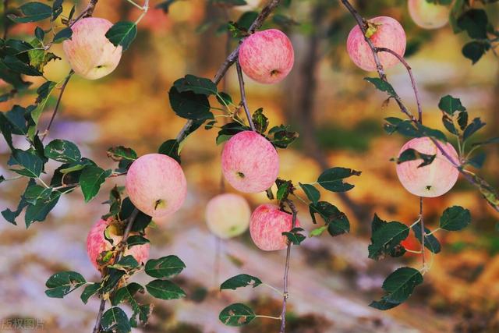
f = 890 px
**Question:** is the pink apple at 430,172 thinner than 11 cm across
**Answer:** Yes

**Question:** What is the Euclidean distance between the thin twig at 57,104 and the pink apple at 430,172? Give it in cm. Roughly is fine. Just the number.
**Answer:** 48

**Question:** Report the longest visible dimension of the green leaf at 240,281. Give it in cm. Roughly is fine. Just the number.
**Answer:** 5

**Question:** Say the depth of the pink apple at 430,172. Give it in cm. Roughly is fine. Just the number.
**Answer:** 108

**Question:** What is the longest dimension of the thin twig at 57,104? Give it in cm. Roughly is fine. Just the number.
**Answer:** 10

